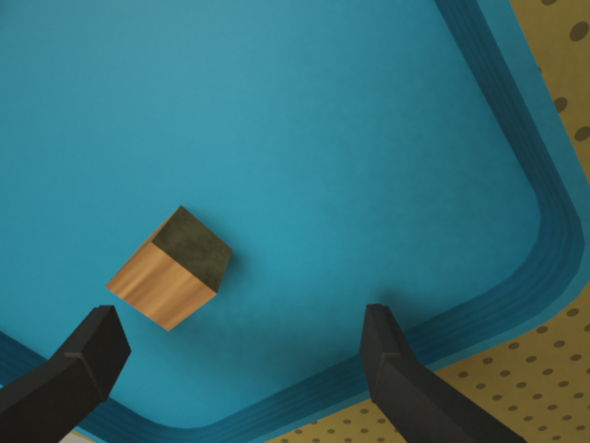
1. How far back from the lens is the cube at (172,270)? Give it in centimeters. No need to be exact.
9 cm
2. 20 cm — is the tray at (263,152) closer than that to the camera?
yes
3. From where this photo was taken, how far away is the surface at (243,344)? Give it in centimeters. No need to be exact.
14 cm
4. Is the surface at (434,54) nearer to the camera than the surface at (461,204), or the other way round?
the surface at (434,54)
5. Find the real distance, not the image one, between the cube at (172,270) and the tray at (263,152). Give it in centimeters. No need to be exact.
5 cm
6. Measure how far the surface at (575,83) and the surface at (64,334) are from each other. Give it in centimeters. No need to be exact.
22 cm
